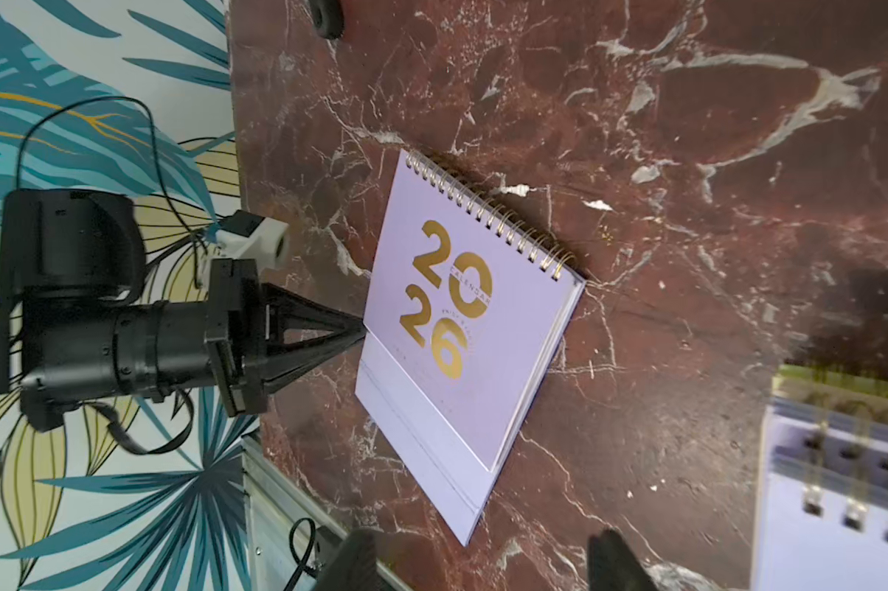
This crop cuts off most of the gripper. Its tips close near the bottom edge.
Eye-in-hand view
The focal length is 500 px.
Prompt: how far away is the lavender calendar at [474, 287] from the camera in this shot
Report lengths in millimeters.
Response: 302 millimetres

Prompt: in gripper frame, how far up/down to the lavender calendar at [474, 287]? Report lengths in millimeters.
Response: 54 millimetres down

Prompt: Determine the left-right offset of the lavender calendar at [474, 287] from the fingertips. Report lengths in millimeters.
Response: 6 millimetres left

